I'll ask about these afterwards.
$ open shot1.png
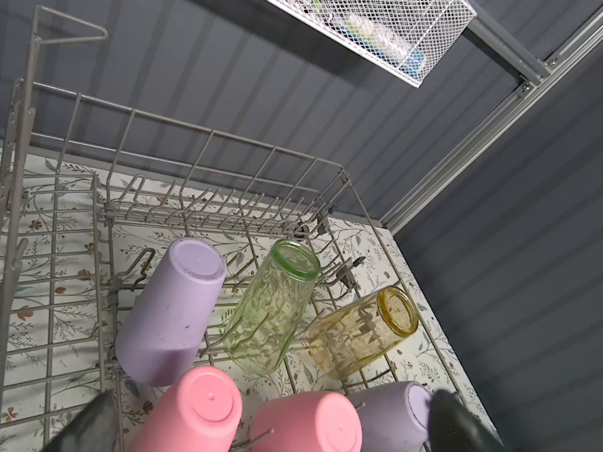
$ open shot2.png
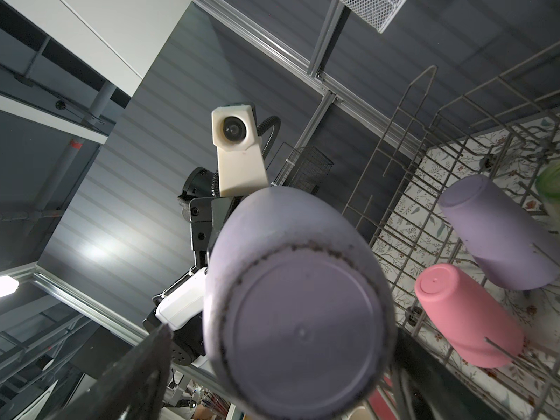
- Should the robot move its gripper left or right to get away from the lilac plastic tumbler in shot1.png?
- Right.
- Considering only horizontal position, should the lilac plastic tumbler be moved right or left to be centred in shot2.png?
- Left.
